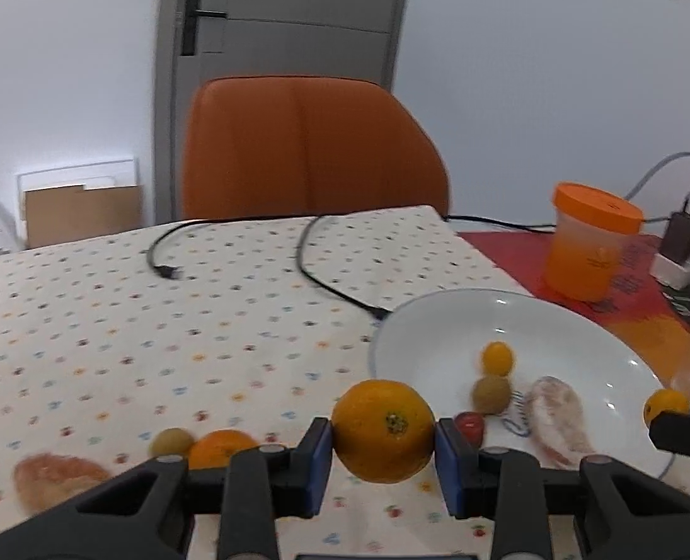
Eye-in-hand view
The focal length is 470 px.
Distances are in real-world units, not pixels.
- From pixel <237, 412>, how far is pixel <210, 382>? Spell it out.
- three centimetres
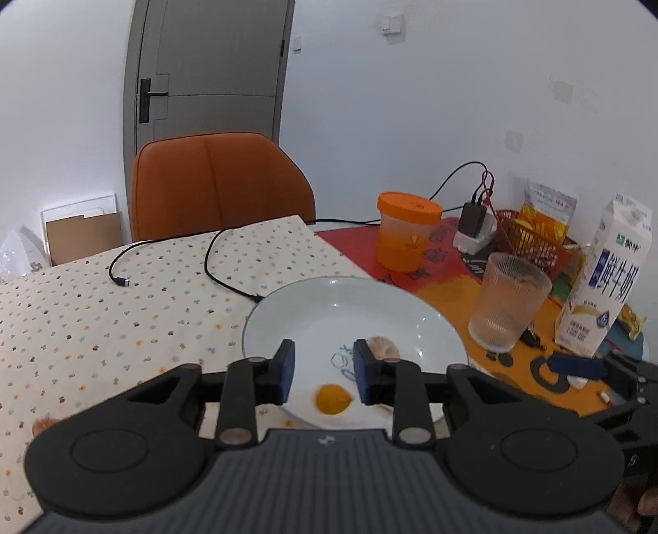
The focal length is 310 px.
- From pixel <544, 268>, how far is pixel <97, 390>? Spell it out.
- seventy-six centimetres
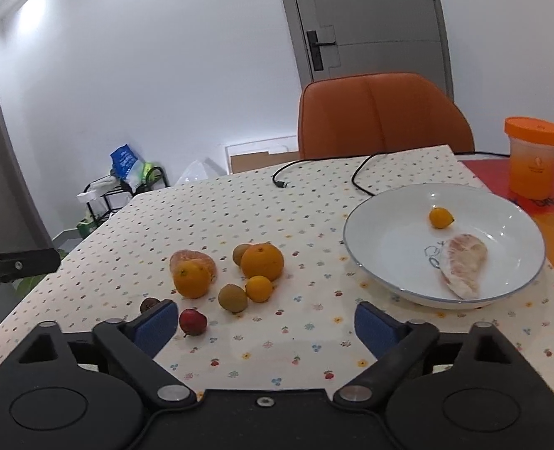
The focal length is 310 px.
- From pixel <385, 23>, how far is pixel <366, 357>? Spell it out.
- one hundred seventy-six centimetres
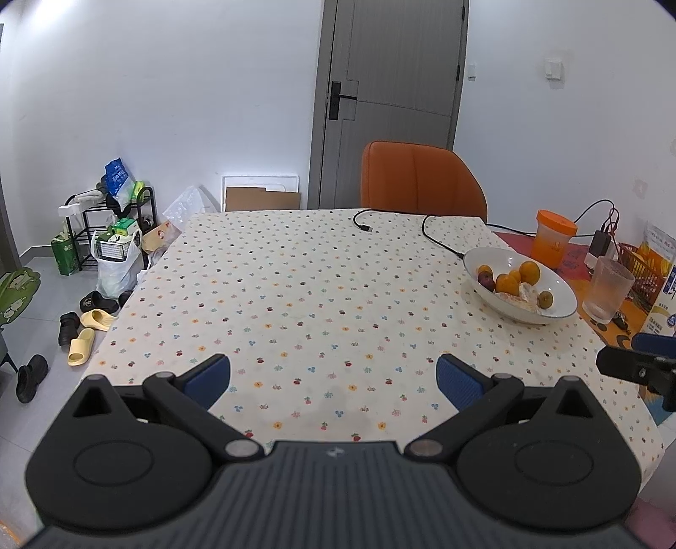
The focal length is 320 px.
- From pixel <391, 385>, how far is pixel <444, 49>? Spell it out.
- two hundred two centimetres
